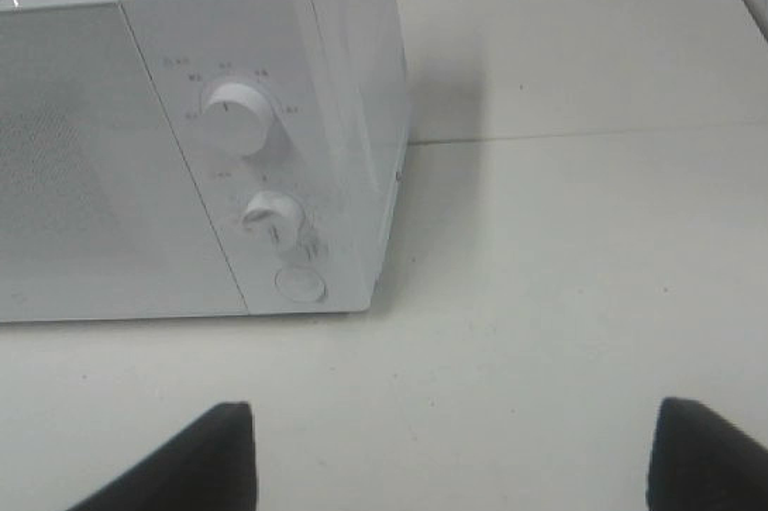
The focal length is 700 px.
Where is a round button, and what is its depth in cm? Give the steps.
Pixel: (299, 285)
Edges: (276, 285), (324, 285)
Size in pixels = 324 - 276 = 48 px
Actual size ≈ 3.5 cm
Distance from the camera = focal length · actual size / size in pixels = 700 · 3.5 / 48 = 51.0 cm
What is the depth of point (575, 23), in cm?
87.7
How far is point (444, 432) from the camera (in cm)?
45.1
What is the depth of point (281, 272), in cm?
49.5
